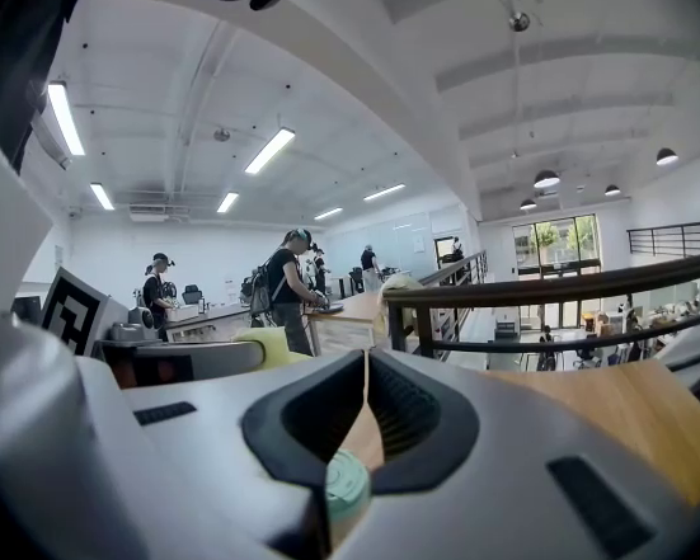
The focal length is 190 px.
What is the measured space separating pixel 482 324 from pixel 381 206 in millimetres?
4053

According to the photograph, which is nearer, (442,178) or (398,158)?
(442,178)

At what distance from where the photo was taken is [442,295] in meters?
0.661

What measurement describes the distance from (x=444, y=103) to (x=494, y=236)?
168.10 inches

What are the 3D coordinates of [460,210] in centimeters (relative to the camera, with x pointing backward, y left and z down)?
(-409.3, -273.0, -169.8)

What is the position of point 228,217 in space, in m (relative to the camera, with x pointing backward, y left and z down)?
(-4.963, 3.585, -1.725)

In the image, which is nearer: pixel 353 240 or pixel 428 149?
pixel 428 149

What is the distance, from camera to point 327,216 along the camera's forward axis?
5673 mm

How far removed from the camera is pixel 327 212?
5.655 metres

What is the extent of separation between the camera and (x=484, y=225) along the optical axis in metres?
4.872

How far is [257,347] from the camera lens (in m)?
0.156

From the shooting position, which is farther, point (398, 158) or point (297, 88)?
point (398, 158)

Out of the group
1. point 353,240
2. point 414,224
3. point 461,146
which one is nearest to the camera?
point 461,146

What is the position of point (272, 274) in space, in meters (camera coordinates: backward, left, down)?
(-1.587, 0.657, -0.035)

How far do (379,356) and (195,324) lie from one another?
2380 mm

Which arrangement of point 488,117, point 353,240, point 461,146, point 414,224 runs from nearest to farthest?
1. point 488,117
2. point 461,146
3. point 414,224
4. point 353,240

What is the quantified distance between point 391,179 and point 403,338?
499.6 cm

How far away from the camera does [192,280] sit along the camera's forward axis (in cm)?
437.7

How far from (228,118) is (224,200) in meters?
1.817

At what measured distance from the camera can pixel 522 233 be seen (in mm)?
4252

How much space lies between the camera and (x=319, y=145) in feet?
10.595

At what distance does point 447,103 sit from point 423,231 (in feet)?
9.949

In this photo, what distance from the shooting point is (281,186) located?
4662 millimetres
